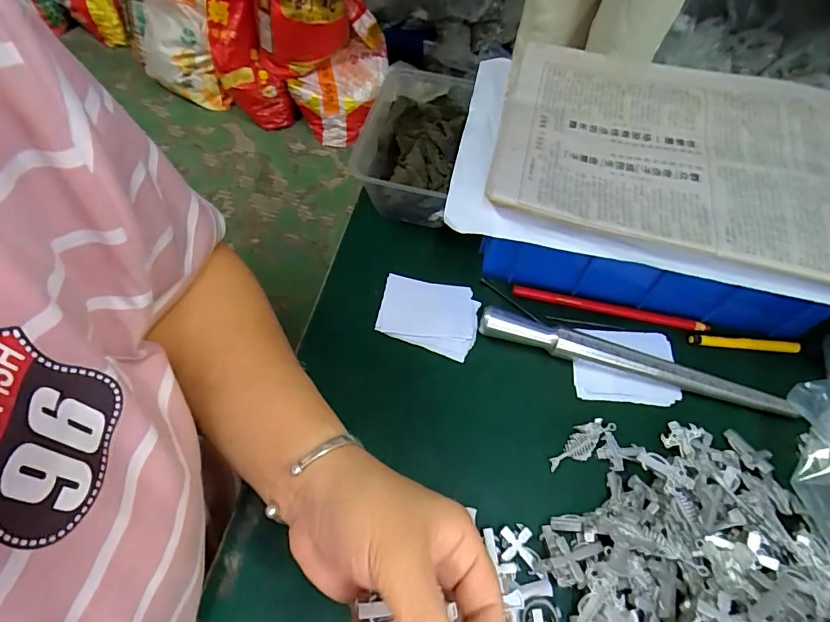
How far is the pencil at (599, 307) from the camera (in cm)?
38.3
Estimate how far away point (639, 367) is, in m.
0.341
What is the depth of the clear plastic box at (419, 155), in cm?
43.1
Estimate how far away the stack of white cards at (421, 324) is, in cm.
37.5
